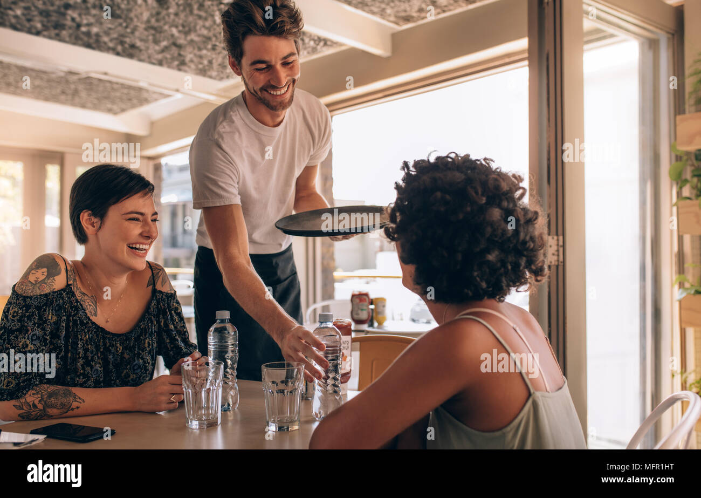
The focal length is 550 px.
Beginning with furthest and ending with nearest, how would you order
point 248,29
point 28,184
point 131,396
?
point 28,184, point 248,29, point 131,396

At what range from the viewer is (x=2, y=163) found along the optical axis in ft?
18.4

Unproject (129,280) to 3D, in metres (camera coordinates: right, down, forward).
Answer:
(-0.66, 0.10, 1.64)

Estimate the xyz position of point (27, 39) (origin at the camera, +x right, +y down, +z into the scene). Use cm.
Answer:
(-207, -134, 353)

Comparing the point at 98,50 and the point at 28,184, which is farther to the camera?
the point at 28,184

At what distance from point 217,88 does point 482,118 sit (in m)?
2.44

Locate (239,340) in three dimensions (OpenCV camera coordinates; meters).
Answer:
(-0.36, 0.30, 1.81)

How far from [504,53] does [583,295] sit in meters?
1.58

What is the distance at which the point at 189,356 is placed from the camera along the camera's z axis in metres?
1.49

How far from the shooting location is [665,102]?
8.09 feet

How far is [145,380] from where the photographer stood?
1.57 m

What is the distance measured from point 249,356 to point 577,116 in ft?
4.79

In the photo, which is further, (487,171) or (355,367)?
(355,367)

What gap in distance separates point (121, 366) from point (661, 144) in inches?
92.5

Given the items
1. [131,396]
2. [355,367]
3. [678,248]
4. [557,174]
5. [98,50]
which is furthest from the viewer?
[98,50]

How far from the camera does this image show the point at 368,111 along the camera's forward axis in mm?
3926

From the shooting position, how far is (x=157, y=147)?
18.9 feet

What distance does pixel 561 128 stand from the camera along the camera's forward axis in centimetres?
199

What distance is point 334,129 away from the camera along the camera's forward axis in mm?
4109

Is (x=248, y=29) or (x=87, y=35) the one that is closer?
(x=248, y=29)

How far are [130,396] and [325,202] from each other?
966mm

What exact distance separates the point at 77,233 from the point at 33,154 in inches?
193

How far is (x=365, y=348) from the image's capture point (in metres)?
1.88
